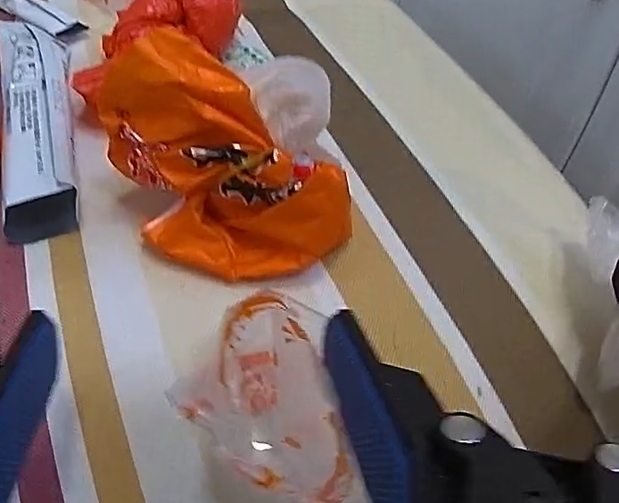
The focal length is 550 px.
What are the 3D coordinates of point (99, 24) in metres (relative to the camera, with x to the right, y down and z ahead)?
(-0.112, -0.124, 0.267)

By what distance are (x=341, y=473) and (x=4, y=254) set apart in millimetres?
134

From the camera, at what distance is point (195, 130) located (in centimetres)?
15.1

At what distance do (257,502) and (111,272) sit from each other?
0.088 m

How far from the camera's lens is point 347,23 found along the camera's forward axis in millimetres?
299

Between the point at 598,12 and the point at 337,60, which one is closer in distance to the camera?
the point at 337,60

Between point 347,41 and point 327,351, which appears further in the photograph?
point 347,41

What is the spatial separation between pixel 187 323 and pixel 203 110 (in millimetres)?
65

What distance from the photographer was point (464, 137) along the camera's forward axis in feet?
0.805

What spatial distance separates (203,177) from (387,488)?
10.6 centimetres

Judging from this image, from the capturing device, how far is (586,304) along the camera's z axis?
0.639ft

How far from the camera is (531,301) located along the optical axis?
191 mm

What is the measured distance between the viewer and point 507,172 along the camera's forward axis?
0.770 feet

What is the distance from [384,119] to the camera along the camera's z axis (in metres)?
0.244

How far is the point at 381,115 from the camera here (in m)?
0.246

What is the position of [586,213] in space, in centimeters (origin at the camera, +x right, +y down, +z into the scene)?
(12.8, -1.3, 22.9)
